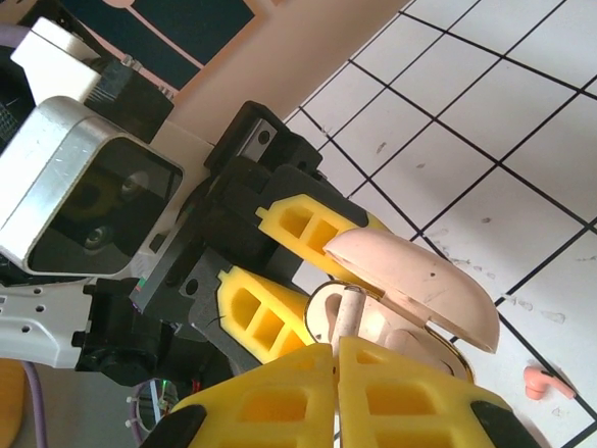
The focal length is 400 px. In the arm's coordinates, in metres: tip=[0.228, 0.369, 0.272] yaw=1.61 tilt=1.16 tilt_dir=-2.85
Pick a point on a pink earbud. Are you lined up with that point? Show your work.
Pink earbud: at (543, 382)
Where the gripper would land if lowered straight down: below the picture
Offset right in the picture ≈ 0.027 m
Offset up in the picture ≈ 0.041 m
Picture right, in the arm's axes = (cos(yaw), sin(yaw)) = (cos(1.61), sin(1.61)) = (-0.039, 0.999)
Picture up, in the arm's axes = (-sin(yaw), cos(yaw)) = (-0.999, -0.039)
Move = offset right * picture right + offset up * picture up = 0.027 * (-0.039, 0.999) + 0.041 * (-0.999, -0.039) = (-0.042, 0.025) m
Goal = tip + move = (0.228, 0.369) + (-0.042, 0.025) = (0.186, 0.394) m
Length of the move = sqrt((-0.042)^2 + 0.025^2) = 0.049 m
Lined up (within 0.02 m)? 0.049 >= 0.02, so no
